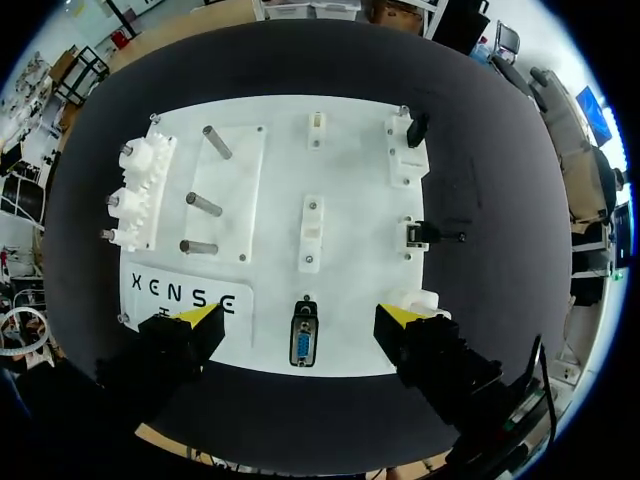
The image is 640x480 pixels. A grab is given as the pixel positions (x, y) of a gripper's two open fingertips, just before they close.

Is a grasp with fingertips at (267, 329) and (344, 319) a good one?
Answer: Yes

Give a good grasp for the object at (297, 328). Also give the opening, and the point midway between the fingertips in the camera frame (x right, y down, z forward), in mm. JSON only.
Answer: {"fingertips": [[278, 327], [332, 329]], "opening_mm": 38, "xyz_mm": [-2, 66, 137]}

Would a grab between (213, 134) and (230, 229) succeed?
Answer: Yes

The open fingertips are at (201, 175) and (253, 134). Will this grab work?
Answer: Yes

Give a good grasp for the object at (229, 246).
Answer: [[187, 136], [266, 172]]

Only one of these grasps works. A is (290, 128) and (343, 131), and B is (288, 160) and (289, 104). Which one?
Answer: A

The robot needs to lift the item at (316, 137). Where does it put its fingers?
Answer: [[296, 130], [337, 131]]

